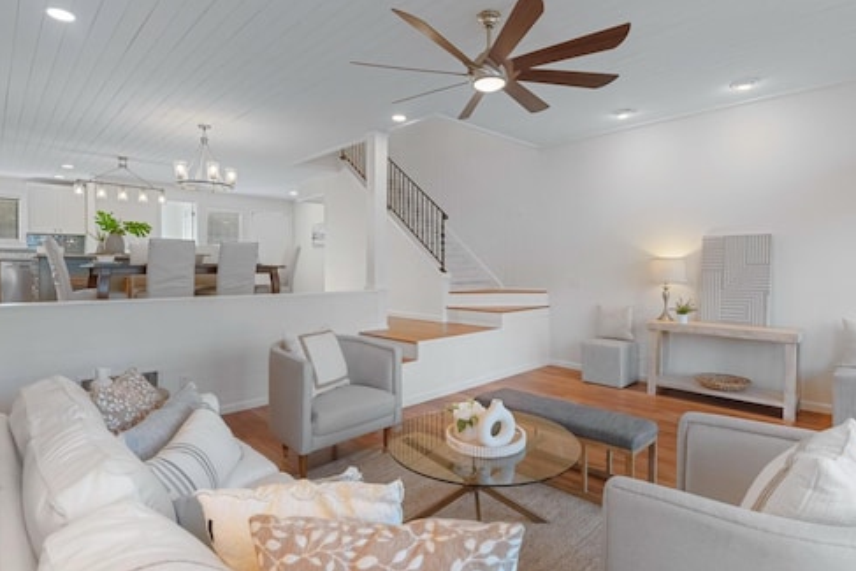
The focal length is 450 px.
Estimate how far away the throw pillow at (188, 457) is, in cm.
144.9
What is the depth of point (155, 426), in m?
1.586
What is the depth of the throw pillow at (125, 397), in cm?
172.9
